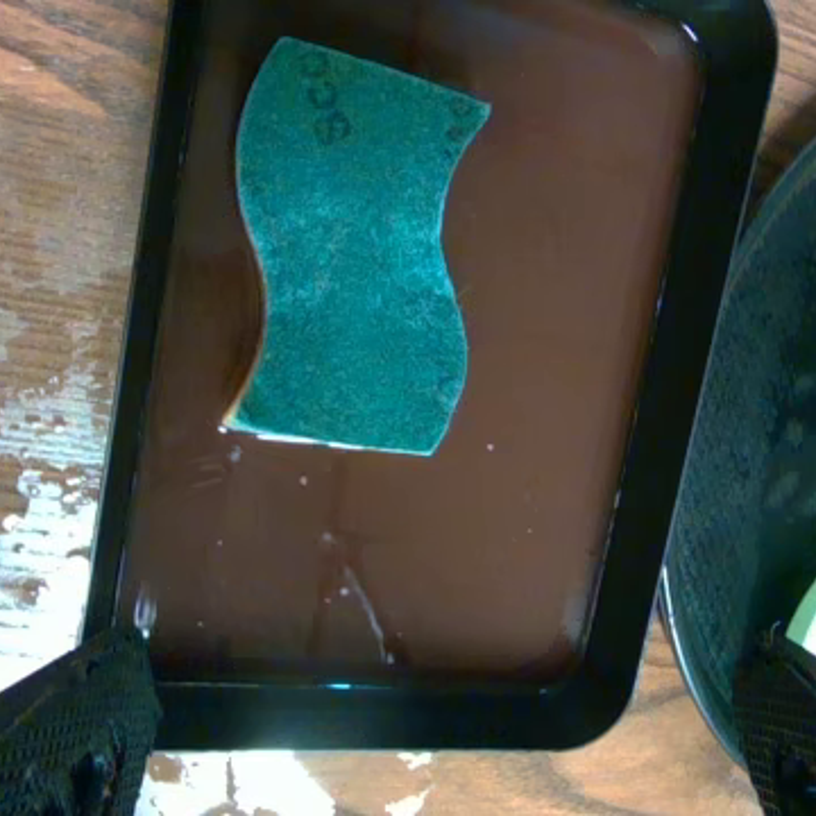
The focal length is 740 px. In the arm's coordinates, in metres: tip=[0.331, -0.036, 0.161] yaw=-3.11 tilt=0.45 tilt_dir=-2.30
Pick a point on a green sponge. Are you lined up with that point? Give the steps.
Green sponge: at (357, 134)
Where the gripper would land: (290, 445)
Error right in the image ≈ 0.017 m
Error up in the image ≈ 0.097 m
Image right, in the arm's axes = (cos(yaw), sin(yaw)) = (cos(-3.11), sin(-3.11)) = (-1.000, -0.032)
Image up, in the arm's axes = (-sin(yaw), cos(yaw)) = (0.032, -1.000)
Move = error right · image right + error up · image up = 0.017 · (-1.000, -0.032) + 0.097 · (0.032, -1.000) = (-0.014, -0.098) m
Target = tip + move = (0.331, -0.036) + (-0.014, -0.098) = (0.317, -0.134) m
Distance to move = √((-0.014)² + (-0.098)²) = 0.099 m
Lined up (within 0.02 m)? 0.099 ≥ 0.02, so no
